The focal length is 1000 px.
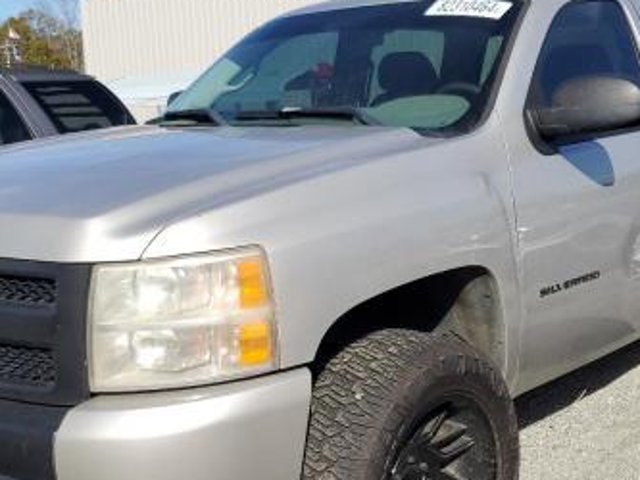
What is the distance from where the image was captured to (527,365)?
3364 millimetres

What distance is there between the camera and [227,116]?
3835 mm

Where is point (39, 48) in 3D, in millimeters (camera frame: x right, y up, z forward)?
(-14211, 9668, 52140)

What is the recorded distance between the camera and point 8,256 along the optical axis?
2.49 meters

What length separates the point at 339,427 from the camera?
2549mm

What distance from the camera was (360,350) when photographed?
8.94 ft

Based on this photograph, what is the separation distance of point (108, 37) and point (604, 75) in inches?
1184

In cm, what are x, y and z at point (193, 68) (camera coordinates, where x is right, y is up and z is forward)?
(-365, 496, 2947)

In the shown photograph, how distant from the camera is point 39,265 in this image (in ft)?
7.94

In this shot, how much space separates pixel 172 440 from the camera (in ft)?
7.44

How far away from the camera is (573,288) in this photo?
3.44 metres

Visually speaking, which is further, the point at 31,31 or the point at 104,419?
the point at 31,31

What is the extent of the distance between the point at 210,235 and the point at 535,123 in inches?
56.1

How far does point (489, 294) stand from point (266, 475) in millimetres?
1085

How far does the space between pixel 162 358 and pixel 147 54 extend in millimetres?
29641

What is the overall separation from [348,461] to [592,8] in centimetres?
232

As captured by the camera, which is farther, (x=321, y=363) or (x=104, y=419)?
(x=321, y=363)

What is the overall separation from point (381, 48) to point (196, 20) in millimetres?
26134

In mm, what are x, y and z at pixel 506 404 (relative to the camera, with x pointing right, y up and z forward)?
(573, -505, 3032)

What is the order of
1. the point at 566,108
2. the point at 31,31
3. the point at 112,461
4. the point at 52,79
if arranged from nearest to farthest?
the point at 112,461
the point at 566,108
the point at 52,79
the point at 31,31

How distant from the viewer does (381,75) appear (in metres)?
3.67

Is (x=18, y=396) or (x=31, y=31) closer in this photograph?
(x=18, y=396)

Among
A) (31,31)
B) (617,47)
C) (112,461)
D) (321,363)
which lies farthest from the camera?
(31,31)
